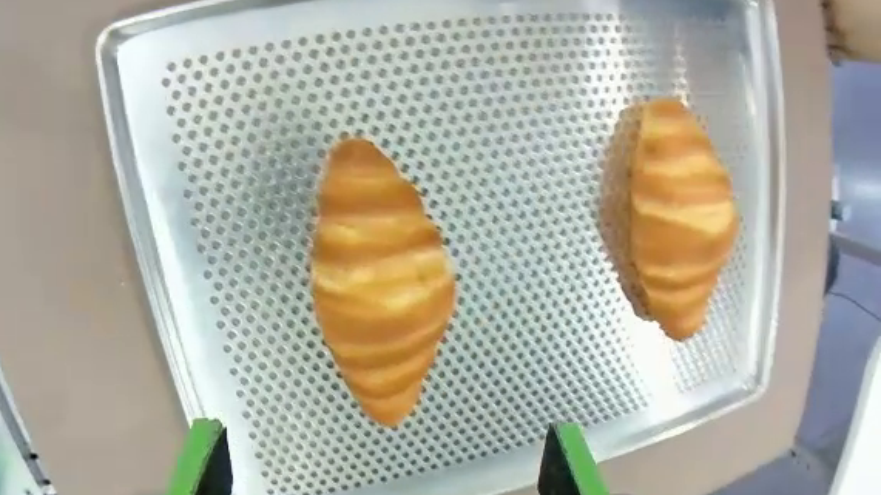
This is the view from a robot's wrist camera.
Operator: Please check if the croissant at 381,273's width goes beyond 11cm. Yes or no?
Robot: no
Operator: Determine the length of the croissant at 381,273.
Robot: 13.7cm
